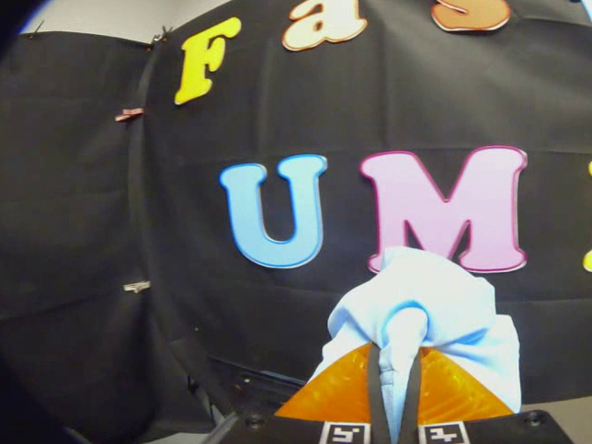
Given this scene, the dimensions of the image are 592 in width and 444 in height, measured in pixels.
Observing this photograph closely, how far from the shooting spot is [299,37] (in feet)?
2.212

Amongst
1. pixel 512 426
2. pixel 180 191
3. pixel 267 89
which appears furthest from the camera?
pixel 180 191

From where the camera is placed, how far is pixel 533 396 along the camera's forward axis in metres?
0.489

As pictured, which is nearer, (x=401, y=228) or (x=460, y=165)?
(x=460, y=165)

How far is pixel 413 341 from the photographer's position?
11.8 centimetres

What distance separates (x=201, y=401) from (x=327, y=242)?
1115 millimetres

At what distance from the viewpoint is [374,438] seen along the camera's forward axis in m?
0.061

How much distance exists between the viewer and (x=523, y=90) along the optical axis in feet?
1.407

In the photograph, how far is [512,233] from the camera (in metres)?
0.493

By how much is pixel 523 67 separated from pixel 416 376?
685 mm

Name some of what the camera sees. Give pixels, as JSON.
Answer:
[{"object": "pale blue cloth", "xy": [422, 308]}]

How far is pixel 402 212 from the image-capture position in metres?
0.608

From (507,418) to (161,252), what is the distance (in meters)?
1.163

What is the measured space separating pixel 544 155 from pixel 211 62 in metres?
0.999

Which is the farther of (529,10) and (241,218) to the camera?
(241,218)

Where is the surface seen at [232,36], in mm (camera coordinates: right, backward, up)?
(-275, -795, 668)

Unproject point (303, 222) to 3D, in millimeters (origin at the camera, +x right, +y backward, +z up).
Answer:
(18, -730, -2)

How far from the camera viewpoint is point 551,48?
0.365 meters
